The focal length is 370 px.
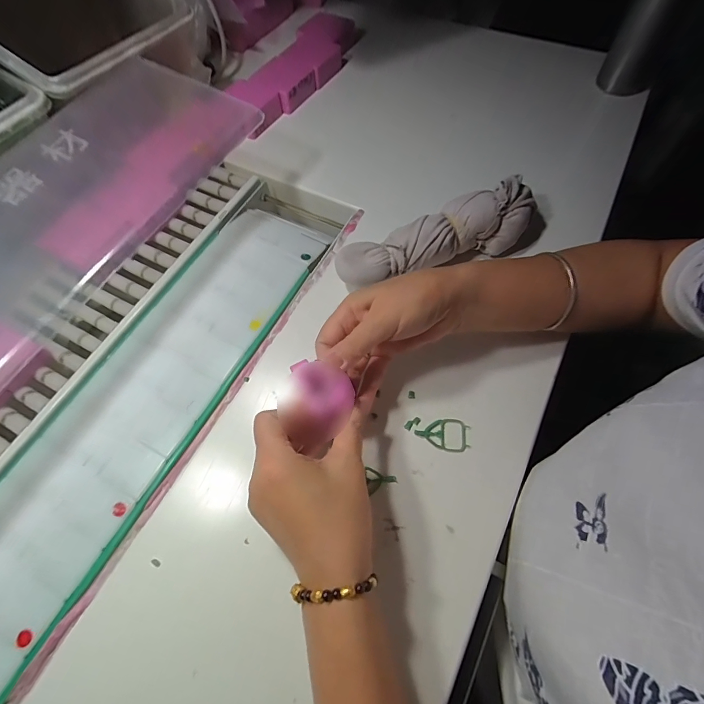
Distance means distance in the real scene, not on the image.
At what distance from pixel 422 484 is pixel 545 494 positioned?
0.299ft

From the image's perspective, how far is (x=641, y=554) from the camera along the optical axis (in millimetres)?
197

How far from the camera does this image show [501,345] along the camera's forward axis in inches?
14.20

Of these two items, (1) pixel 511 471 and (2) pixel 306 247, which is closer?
(1) pixel 511 471

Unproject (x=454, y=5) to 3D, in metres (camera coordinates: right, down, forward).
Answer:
(0.213, -0.717, 0.776)

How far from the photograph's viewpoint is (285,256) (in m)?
0.404

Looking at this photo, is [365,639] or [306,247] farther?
[306,247]

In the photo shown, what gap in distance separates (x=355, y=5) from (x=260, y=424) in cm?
81.8

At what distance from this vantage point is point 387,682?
20.8 centimetres

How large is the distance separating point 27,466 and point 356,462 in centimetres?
28.5

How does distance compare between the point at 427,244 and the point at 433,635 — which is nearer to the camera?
the point at 433,635

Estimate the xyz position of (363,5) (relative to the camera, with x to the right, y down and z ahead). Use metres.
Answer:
(0.020, -0.643, 0.695)

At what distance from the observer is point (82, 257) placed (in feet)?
1.317

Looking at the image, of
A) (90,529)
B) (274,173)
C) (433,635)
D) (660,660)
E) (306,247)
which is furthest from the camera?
(274,173)

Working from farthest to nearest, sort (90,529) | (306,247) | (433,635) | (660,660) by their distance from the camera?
(306,247) → (90,529) → (433,635) → (660,660)

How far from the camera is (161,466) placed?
0.315m

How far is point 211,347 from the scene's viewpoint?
357 mm

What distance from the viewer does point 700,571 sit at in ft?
0.559

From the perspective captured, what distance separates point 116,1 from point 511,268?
0.564m

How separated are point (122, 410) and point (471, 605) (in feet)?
1.073

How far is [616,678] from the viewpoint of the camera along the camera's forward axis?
178 mm

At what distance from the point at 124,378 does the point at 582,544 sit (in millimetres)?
384

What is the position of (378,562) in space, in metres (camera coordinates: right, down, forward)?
(0.020, 0.160, 0.282)
